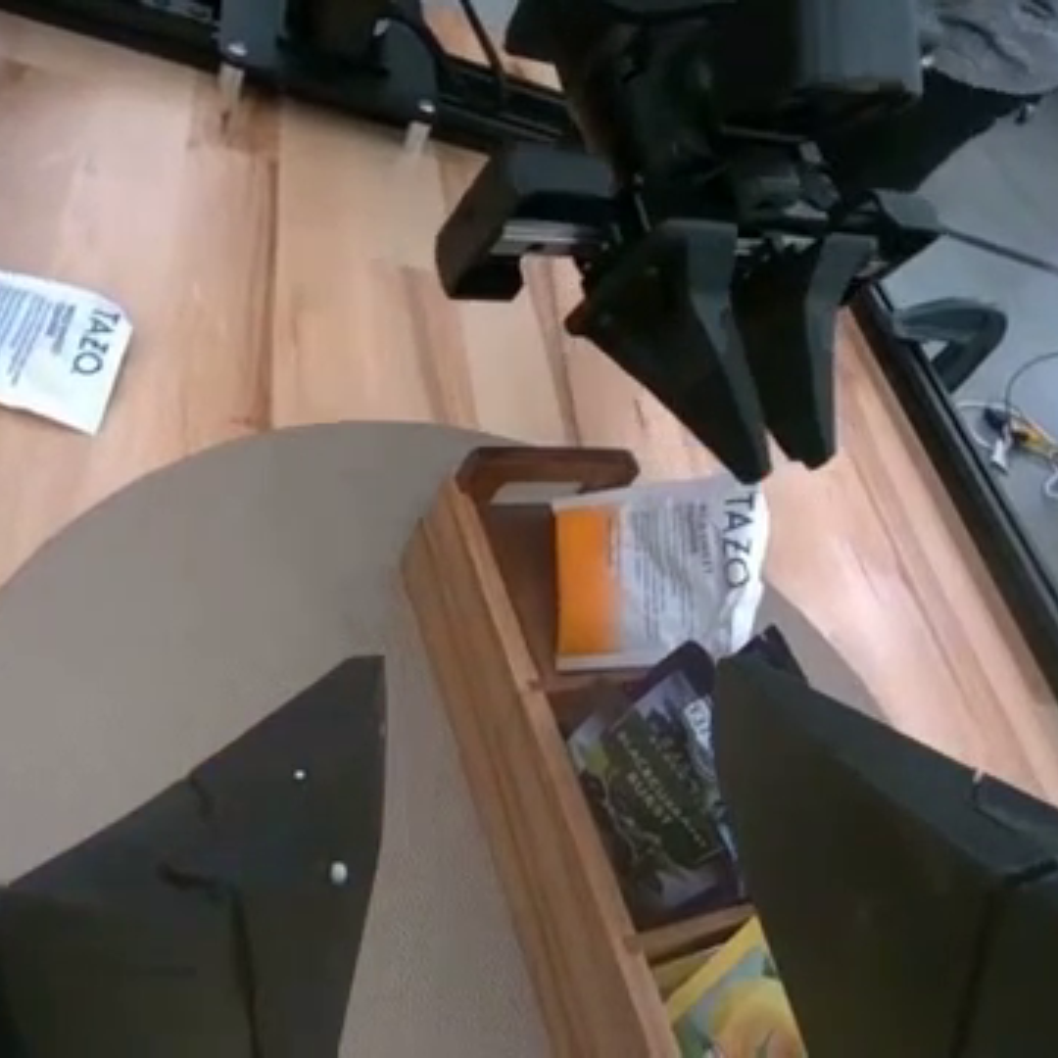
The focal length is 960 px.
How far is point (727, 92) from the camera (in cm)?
28.5
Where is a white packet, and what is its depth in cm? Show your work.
Location: (692, 565)
Opposite edges: (556, 579), (761, 563)
Apparent size = √((761 - 556)² + (579 - 563)²) = 206 px
Real size ≈ 6.6 cm
Distance from the camera = focal length × real size / apparent size = 960 × 6.6 / 206 = 30.8 cm
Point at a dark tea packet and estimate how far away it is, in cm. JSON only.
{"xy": [642, 771], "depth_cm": 27.3}
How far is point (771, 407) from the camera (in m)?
0.318
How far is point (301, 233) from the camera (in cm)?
46.2
